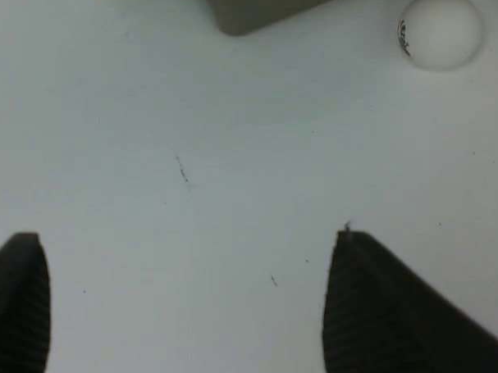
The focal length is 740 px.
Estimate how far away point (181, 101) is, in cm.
40.6
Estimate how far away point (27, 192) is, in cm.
38.8
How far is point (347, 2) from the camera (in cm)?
42.8
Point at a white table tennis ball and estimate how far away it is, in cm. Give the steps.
Location: (441, 24)
Edges: (398, 30), (483, 30)
Size in pixels = 483 − 398 = 85 px
Real size ≈ 4.2 cm
Depth = focal length × real size / size in pixels = 740 × 4.2 / 85 = 36.6 cm
